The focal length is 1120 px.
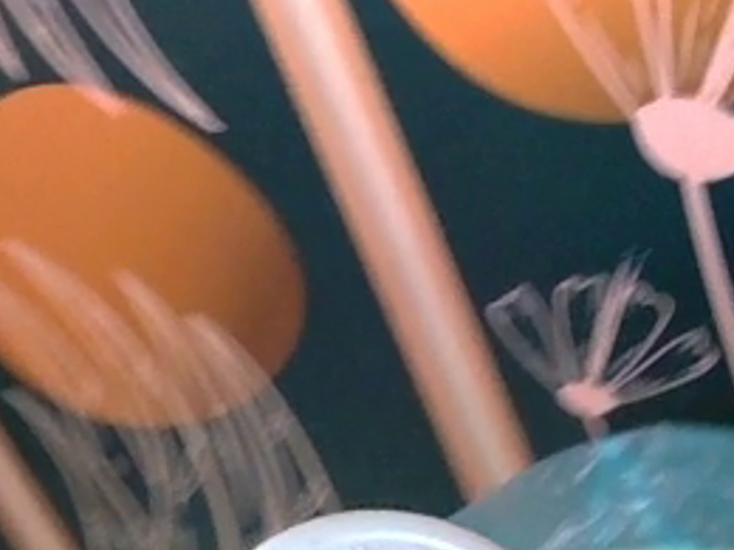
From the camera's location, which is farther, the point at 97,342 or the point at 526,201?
the point at 97,342

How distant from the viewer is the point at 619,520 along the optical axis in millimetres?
464

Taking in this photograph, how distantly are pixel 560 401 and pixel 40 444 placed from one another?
353 mm

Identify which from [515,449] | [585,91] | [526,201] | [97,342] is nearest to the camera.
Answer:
[585,91]

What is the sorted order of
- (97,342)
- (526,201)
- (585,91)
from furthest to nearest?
1. (97,342)
2. (526,201)
3. (585,91)

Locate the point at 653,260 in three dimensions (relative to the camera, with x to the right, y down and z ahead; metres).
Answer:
(0.143, -0.007, 0.558)

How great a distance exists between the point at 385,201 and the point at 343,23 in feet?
0.315

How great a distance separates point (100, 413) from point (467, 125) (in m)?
0.320

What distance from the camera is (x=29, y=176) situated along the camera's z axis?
2.086 feet

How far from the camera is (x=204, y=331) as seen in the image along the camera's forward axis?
2.156 feet

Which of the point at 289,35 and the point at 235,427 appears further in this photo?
the point at 235,427

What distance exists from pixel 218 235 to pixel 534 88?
19.7 cm

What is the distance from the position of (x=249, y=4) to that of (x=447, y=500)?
12.40 inches

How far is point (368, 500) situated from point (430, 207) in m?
0.211

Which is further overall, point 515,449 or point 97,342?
point 97,342

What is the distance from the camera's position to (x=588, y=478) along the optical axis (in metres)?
0.471

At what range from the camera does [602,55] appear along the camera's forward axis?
1.681ft

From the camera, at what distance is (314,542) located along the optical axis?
8.6 cm

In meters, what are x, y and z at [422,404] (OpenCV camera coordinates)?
(0.032, 0.075, 0.642)

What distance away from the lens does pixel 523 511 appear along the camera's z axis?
46.7 centimetres

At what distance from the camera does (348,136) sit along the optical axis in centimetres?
56.9

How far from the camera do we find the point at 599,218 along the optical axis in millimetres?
554

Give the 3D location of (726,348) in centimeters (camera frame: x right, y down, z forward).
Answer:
(18.4, 3.8, 57.1)
